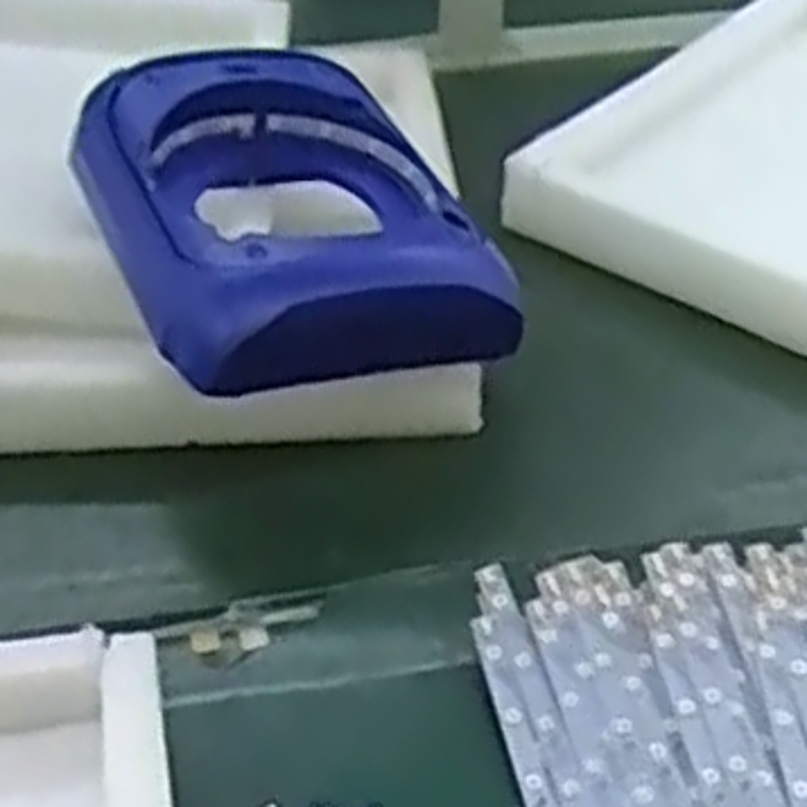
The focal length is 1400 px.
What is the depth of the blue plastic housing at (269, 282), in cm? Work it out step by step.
Endpoints: (105, 242), (494, 242)
Real size ≈ 19.5 cm
Apparent size = 494 - 105 = 389 px
Depth = focal length · real size / apparent size = 1400 · 19.5 / 389 = 70.2 cm
